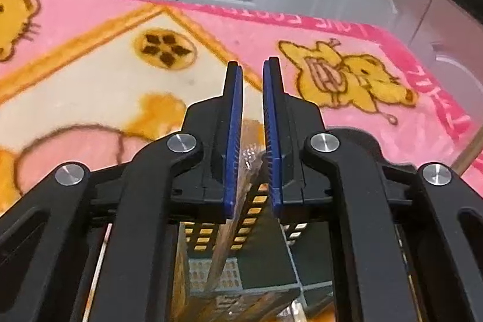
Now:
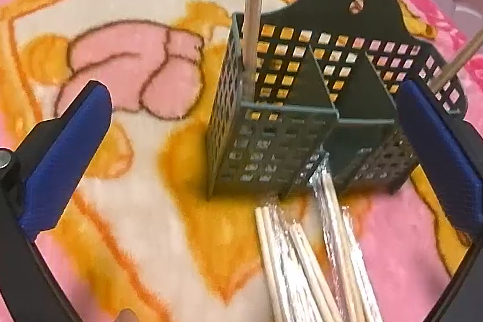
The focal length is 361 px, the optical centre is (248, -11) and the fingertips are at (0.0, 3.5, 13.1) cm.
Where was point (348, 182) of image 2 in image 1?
[321, 308]
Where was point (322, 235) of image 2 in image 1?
out of view
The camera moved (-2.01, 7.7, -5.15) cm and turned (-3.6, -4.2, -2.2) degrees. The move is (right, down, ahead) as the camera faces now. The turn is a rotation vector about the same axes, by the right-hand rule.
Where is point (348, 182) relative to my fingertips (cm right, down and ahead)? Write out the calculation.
Match in image 1: (321, 308)
Lens distortion: too large to triangulate
Estimated depth ≈ 24.7 cm
Right of the camera ≈ 7.9 cm
Down from the camera ≈ 15.3 cm
Offset = (right, down, depth) − fingertips = (7.9, 15.3, 24.7) − (0.0, 3.5, 13.1) = (7.9, 11.8, 11.6) cm
Between the fingers? no
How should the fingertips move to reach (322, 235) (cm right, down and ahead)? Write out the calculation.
Match in image 1: out of view, so can't triangulate
Estimated depth ≈ 22.3 cm
Right of the camera ≈ 5.6 cm
Down from the camera ≈ 18.7 cm
Offset = (right, down, depth) − fingertips = (5.6, 18.7, 22.3) − (0.0, 3.5, 13.1) = (5.6, 15.2, 9.2) cm
Between the fingers? no
